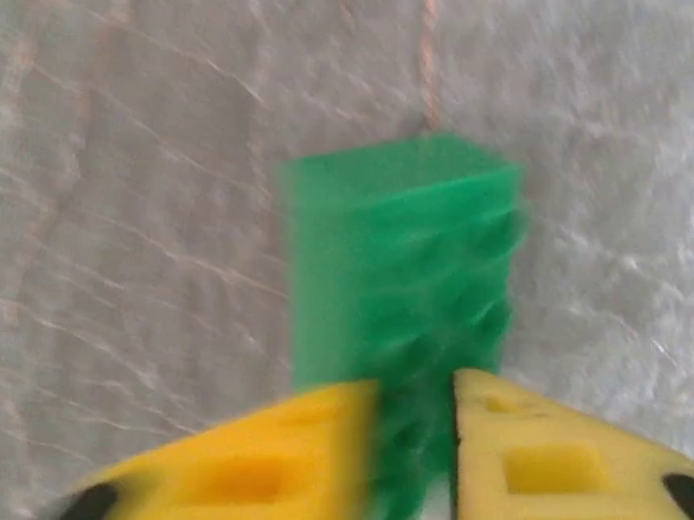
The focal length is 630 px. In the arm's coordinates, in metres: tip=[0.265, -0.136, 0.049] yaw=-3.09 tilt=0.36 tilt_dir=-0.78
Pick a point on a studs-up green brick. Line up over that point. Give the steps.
Studs-up green brick: pixel (404, 228)
Spot straight below the gripper: (406, 408)
Error right in the picture ~ -0.001 m
Error up in the picture ~ 0.027 m
Picture right, in the arm's axes = (cos(yaw), sin(yaw)) = (cos(-3.09), sin(-3.09)) = (-0.999, -0.052)
Picture up, in the arm's axes = (-sin(yaw), cos(yaw)) = (0.052, -0.999)
Move = error right * picture right + error up * picture up = -0.001 * (-0.999, -0.052) + 0.027 * (0.052, -0.999) = (0.002, -0.027) m
Target = tip + move = (0.265, -0.136) + (0.002, -0.027) = (0.267, -0.163) m
Distance to move = sqrt(0.002**2 + (-0.027)**2) = 0.027 m
Already lined up (within 0.02 m)? 0.027 >= 0.02, so no
